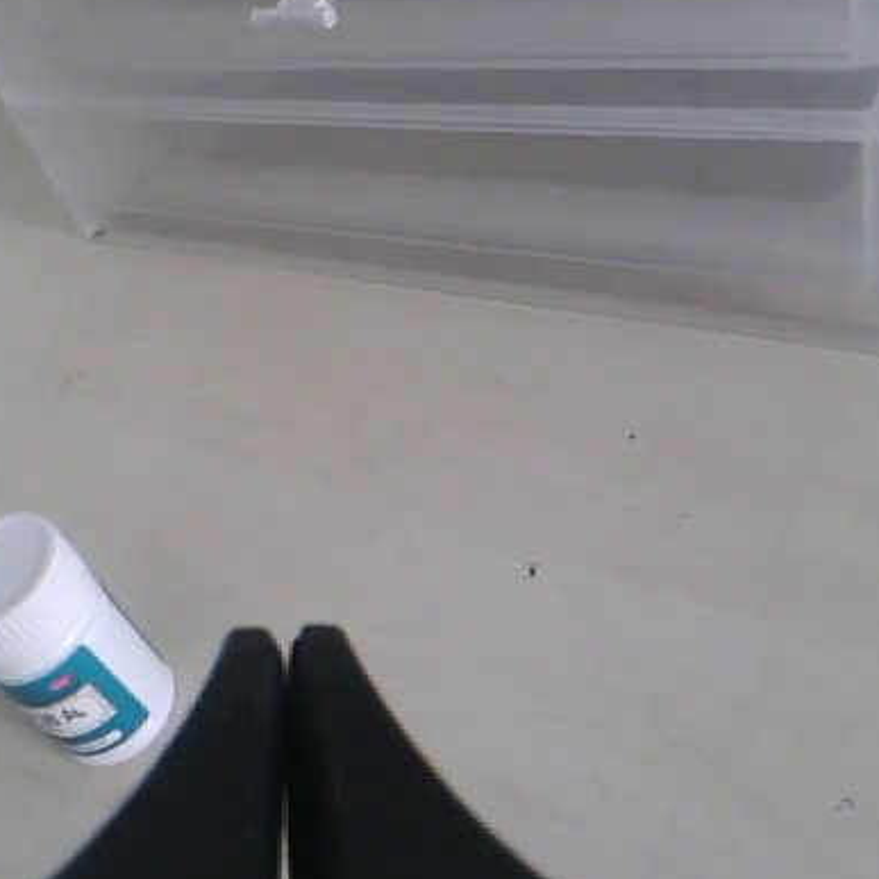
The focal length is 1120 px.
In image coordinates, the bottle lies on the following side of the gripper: left.
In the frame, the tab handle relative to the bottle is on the right.
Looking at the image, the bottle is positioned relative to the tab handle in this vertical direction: down.
